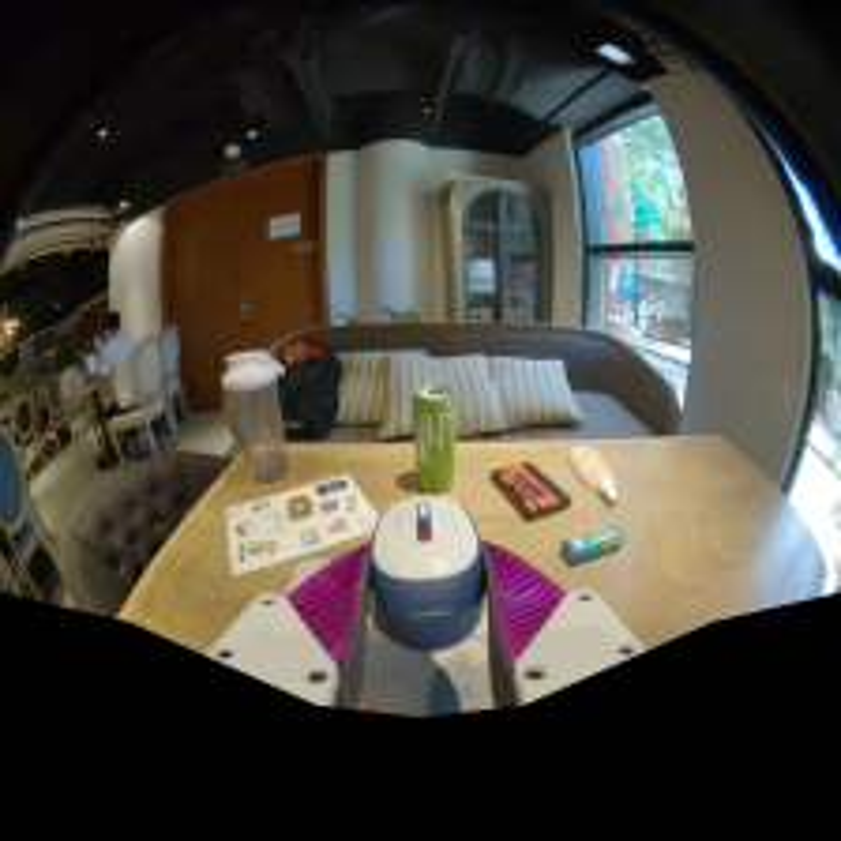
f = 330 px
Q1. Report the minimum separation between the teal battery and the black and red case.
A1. 7.4 cm

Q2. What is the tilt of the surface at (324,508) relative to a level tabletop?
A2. 1 deg

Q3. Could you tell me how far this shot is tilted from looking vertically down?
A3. 66 deg

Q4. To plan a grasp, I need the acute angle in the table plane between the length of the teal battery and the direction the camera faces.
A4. 82 deg

